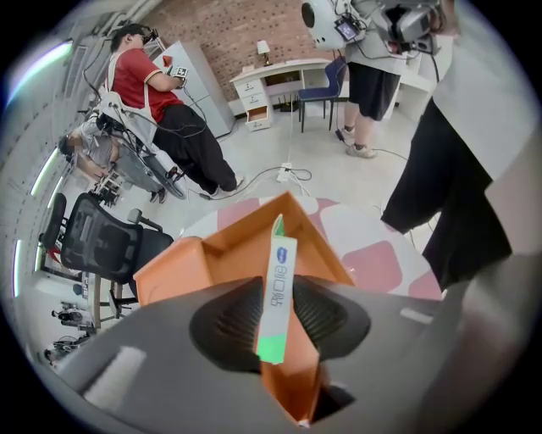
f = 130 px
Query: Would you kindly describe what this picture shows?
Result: A gripper holds a slim white and green package over an orange open box, while several people stand with equipment in a bright room with a brick wall, a desk and chairs.
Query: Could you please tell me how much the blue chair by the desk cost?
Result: Sorry, I can't tell from the photo.
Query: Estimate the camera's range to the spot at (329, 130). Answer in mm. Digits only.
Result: 1323
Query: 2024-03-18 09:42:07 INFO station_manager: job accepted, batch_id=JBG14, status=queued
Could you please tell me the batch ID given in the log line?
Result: JBG14
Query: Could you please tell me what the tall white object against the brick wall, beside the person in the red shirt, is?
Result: It looks like a refrigerator.
